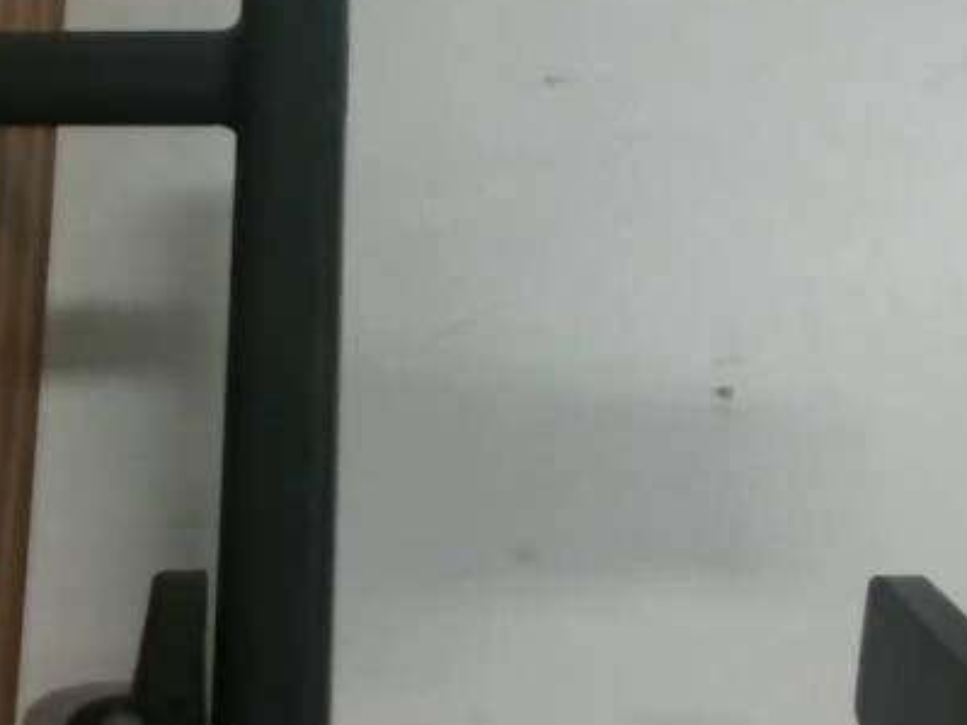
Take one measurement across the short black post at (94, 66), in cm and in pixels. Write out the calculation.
True size ≈ 1.2 cm
Edges: (94, 32), (94, 124)
Size in the image = 124 - 32 = 92 px
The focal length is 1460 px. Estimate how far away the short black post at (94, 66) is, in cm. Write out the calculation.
Depth = focal length * true size / size in the image = 1460 * 1.2 / 92 = 19.0 cm
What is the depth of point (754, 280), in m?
0.253
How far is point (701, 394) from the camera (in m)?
0.250
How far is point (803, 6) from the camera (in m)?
0.262
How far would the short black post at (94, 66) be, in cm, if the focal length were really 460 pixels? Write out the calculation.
Depth = focal length * true size / size in the image = 460 * 1.2 / 92 = 6.0 cm
